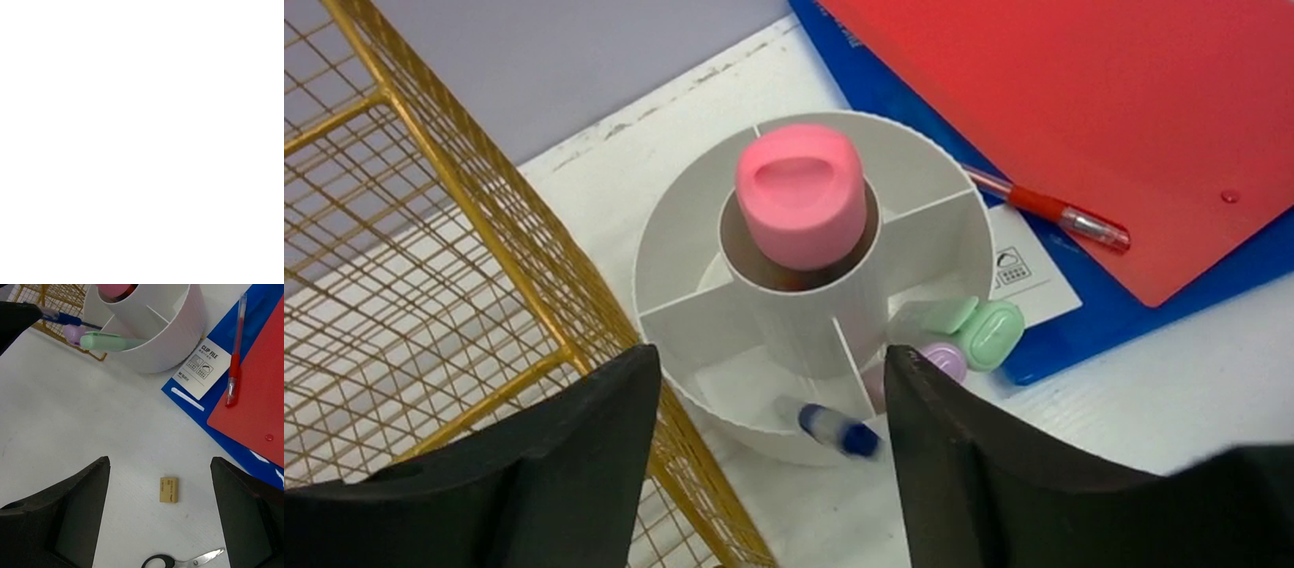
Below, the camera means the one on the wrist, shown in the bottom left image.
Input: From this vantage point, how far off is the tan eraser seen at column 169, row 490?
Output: 11.8 in.
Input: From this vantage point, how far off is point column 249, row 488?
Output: 3.4 in.
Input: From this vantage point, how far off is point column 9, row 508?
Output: 3.0 in.
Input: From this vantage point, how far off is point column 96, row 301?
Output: 12.7 in.
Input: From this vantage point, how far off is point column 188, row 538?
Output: 11.3 in.
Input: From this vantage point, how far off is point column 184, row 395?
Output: 12.3 in.
